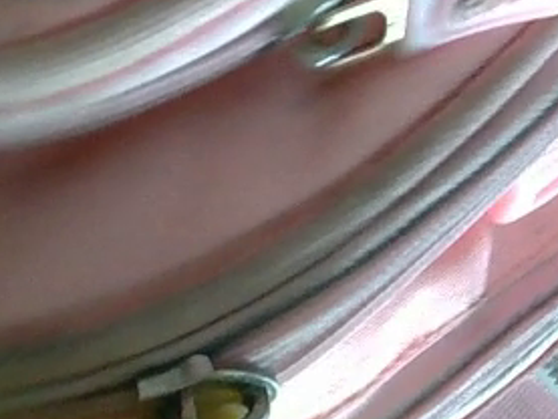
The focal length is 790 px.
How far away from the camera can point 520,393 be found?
7.96 inches

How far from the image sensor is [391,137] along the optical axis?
0.092m

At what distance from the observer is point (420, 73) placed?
0.093m

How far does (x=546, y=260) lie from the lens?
0.156m

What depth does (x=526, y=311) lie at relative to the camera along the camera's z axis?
15.8cm

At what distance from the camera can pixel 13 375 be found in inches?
2.93

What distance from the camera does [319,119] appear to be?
9.0 cm
